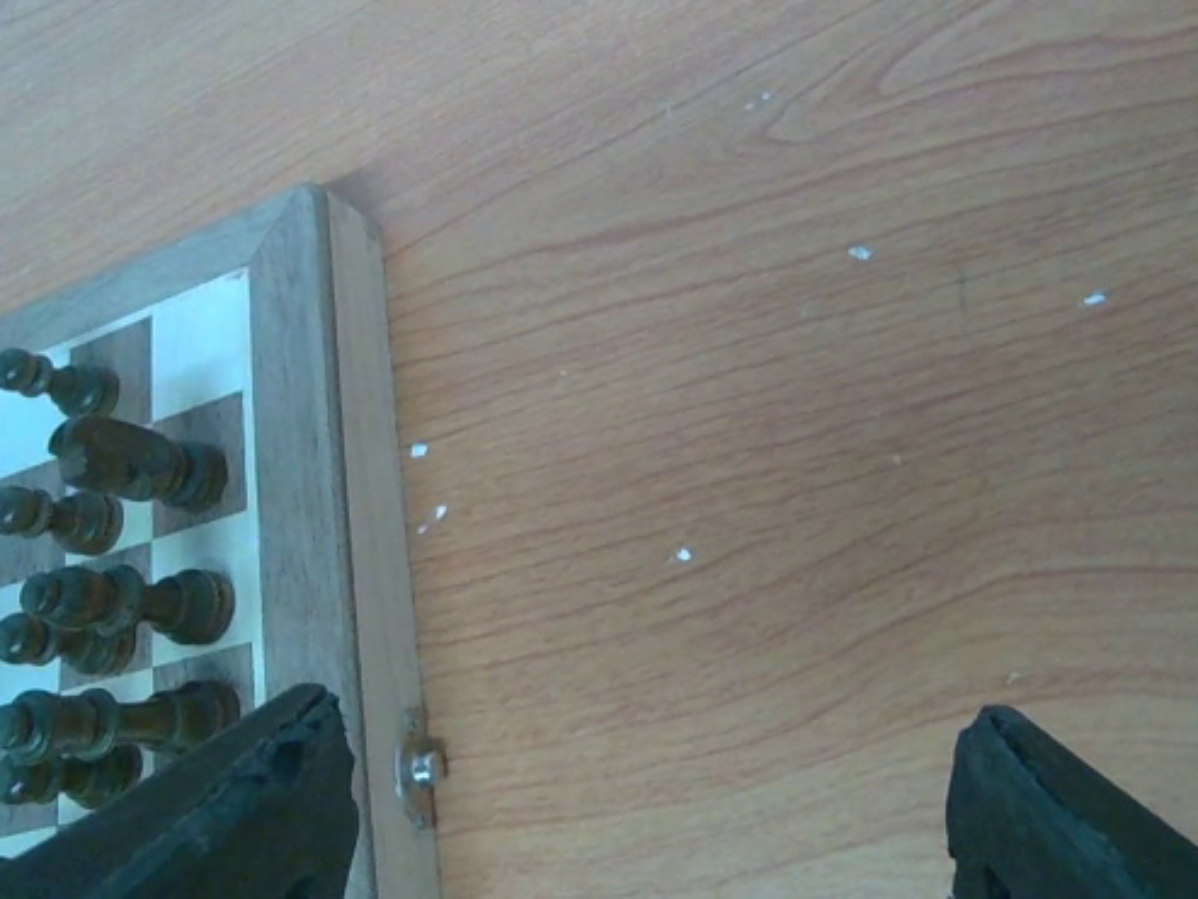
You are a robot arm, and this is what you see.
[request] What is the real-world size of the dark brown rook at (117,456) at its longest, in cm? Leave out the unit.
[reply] 3.9
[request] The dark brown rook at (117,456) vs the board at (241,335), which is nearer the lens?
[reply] dark brown rook
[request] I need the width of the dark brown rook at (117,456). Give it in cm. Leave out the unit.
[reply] 1.5
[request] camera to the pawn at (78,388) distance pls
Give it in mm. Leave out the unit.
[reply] 239
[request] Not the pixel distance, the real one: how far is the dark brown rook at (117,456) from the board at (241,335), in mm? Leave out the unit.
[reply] 47
